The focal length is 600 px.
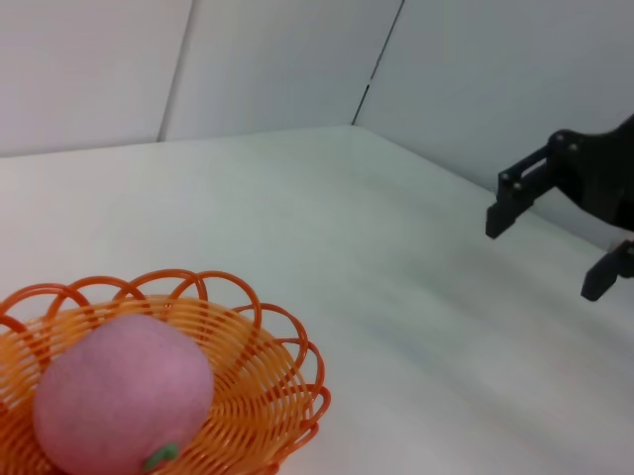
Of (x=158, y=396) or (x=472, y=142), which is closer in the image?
(x=158, y=396)

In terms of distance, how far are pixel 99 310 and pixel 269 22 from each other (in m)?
0.421

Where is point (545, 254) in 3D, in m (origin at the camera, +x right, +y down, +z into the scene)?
(0.260, 0.016, 0.674)

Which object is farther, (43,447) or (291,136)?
(291,136)

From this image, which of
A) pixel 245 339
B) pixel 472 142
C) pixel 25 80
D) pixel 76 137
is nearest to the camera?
pixel 245 339

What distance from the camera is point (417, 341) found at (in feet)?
1.353

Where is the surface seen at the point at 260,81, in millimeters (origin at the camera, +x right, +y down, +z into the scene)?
(-54, -170, 643)

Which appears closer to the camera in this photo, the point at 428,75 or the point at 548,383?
the point at 548,383

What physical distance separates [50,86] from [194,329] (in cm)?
24.4

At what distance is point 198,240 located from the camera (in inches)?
16.76

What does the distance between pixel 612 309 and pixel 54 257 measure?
0.511 m

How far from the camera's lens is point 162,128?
0.558 meters

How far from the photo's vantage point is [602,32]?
72.8 centimetres

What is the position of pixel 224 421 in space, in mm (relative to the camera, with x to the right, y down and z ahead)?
(-38, 81, 270)

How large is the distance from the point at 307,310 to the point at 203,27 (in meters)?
0.284

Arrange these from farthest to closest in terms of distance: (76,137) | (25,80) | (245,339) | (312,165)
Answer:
(312,165)
(76,137)
(25,80)
(245,339)

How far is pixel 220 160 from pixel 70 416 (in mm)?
391

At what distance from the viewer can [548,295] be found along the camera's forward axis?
22.50 inches

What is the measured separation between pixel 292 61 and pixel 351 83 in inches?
6.58

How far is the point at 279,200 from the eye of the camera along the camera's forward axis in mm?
543

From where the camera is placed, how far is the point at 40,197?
40.2 cm

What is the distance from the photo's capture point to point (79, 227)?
0.387m

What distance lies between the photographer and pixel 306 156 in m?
0.679
